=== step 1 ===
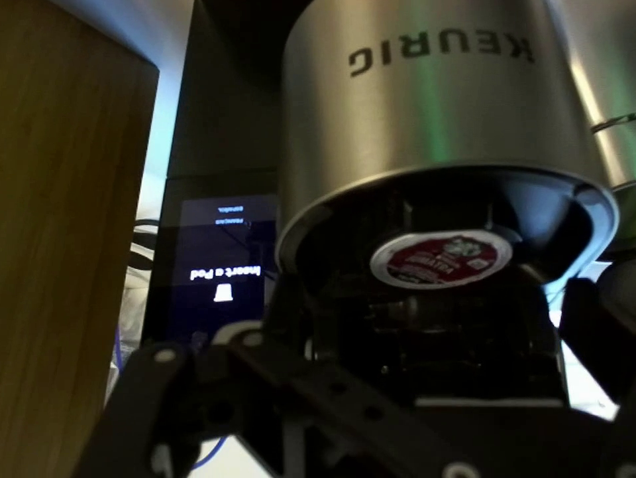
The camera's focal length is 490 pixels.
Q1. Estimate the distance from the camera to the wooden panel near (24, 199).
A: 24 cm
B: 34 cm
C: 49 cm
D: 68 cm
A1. B

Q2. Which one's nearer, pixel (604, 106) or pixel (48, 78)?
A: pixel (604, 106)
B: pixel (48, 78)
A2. A

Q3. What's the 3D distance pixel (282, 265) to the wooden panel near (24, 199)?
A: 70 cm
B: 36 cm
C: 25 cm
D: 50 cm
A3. C

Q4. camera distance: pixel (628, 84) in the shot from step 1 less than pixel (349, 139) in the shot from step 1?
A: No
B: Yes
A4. A

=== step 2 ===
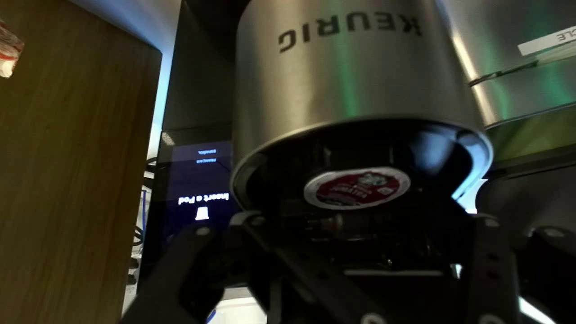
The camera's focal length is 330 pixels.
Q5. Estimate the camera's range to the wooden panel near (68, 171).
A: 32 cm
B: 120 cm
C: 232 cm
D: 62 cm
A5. A

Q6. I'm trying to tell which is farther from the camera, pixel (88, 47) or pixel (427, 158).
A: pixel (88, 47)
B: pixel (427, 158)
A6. A

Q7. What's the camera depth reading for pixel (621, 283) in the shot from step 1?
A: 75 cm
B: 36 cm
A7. B

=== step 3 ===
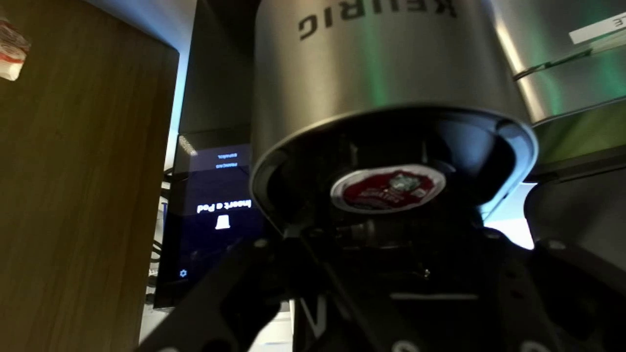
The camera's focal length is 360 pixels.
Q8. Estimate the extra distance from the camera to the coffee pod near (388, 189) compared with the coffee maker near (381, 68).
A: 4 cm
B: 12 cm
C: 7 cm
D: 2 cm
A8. A

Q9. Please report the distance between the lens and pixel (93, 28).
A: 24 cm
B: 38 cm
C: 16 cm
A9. B

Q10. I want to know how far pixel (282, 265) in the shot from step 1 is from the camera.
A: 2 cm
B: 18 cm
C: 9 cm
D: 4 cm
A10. B

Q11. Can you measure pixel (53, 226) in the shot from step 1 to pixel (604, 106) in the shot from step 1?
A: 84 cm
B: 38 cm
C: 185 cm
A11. B

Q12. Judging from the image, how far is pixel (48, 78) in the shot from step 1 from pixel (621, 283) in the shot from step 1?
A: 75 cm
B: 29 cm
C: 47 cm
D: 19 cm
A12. C

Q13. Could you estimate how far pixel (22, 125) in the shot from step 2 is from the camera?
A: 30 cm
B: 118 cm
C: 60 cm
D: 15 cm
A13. A

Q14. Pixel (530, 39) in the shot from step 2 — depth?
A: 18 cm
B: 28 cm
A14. B

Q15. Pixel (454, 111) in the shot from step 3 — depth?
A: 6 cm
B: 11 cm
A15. B

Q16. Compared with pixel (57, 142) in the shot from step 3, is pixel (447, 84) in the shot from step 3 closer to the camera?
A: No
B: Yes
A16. B

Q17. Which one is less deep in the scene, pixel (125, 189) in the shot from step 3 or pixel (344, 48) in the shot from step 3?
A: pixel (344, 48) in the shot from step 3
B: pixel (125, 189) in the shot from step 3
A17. A

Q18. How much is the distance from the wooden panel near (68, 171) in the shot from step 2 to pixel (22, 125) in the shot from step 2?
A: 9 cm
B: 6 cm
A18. B

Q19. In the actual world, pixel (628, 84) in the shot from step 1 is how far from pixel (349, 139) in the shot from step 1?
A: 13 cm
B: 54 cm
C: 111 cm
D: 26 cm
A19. D

